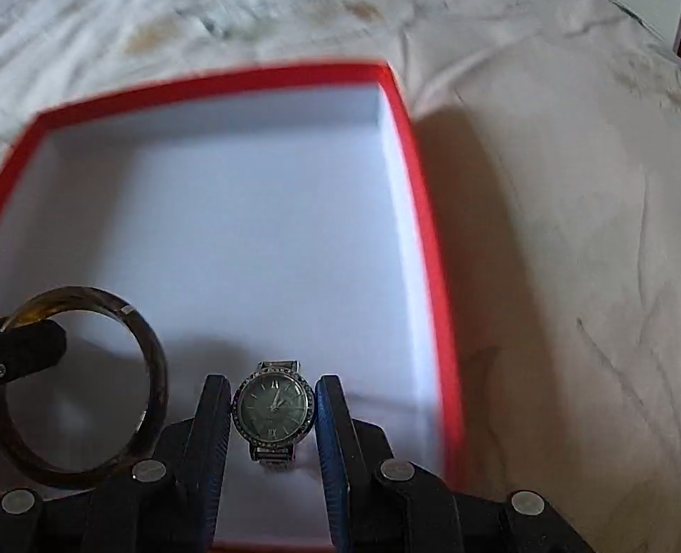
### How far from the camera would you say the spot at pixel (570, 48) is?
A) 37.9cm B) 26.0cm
B)

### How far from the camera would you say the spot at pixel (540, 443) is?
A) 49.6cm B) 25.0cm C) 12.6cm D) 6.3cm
C)

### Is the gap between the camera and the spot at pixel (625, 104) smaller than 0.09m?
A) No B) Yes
A)

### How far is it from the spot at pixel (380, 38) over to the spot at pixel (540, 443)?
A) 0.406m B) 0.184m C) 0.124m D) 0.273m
D)

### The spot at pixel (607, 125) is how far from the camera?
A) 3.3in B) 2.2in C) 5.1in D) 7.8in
D)

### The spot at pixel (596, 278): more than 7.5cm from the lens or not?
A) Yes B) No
A)

